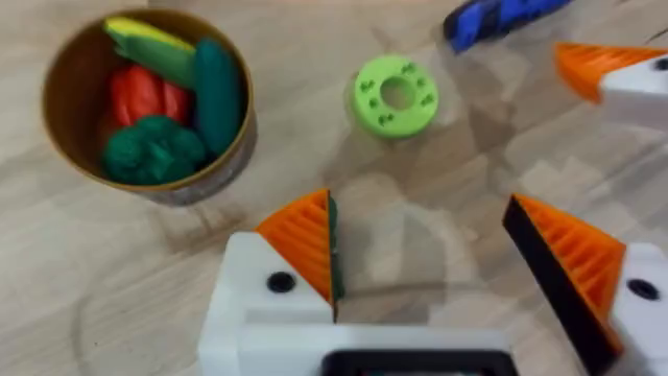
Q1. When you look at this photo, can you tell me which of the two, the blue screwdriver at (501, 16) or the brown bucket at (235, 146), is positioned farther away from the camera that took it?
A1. blue screwdriver

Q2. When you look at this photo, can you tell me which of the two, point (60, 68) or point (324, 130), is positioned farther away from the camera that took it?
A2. point (324, 130)

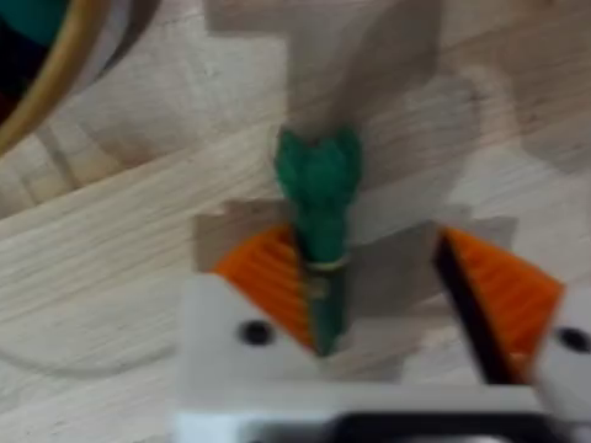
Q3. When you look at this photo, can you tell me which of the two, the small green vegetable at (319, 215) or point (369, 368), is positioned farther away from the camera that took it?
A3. point (369, 368)

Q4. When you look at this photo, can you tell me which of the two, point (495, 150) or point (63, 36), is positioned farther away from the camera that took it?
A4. point (495, 150)

